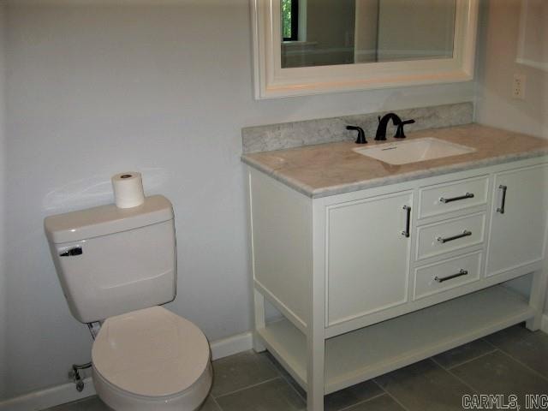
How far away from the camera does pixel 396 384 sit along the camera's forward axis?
6.89ft

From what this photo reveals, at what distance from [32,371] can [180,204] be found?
0.80m

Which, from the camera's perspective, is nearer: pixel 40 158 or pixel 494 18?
pixel 40 158

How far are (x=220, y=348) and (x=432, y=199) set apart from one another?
107 cm

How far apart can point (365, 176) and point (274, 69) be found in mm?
582

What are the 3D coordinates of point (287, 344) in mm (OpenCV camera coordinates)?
(53, 555, 2160)

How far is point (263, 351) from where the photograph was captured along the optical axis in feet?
7.65

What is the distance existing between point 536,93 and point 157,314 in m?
1.76

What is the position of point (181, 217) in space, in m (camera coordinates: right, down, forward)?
(-0.35, 0.04, 2.05)

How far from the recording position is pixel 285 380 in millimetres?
2146

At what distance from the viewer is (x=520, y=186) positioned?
2.11 meters

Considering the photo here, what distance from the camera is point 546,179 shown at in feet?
7.12

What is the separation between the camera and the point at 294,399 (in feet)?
6.68

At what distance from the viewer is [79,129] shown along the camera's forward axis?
5.91 feet

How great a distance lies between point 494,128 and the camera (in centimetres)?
245

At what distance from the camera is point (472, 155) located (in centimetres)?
201

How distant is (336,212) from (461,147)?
76cm

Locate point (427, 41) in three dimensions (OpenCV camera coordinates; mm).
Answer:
(687, -733, 2422)

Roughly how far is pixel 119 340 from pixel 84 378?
47 cm

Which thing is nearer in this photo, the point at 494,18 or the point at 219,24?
the point at 219,24
